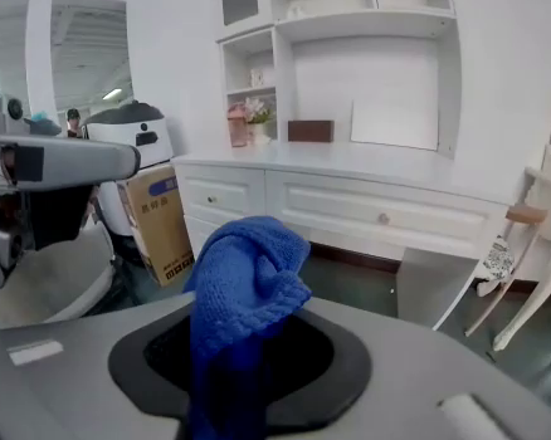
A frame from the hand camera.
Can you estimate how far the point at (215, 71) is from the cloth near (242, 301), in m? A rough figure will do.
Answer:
About 1.35 metres, straight-line.
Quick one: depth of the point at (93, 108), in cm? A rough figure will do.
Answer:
312 centimetres from the camera.
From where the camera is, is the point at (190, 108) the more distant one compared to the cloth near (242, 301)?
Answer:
Yes
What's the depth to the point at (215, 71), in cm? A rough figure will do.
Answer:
94 centimetres.
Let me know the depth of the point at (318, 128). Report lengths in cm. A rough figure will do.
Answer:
Its depth is about 80 centimetres.
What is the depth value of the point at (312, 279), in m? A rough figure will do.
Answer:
It's about 1.15 metres away.
